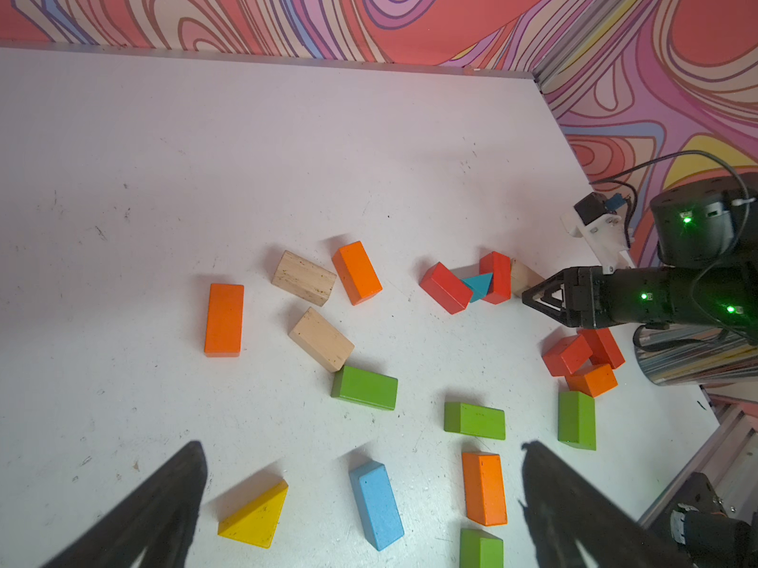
Compute the distance along the gripper's forward axis from the finger tips to the orange block at [226, 294]. No need to be exact.
Approximately 19 cm.
aim check on the orange brick at [353, 265], tolerance 4 cm
no
For a straight-on approach to the yellow triangle at [251, 525], what lateral and vertical repositioning does the gripper need first? No need to be exact.
Approximately 8 cm to the left and 18 cm down.
Describe the move, relative to the hand, that would put the fingertips at the light blue brick at [372, 488]. No need to be exact.
About 1 cm to the right, 20 cm down and 11 cm forward.
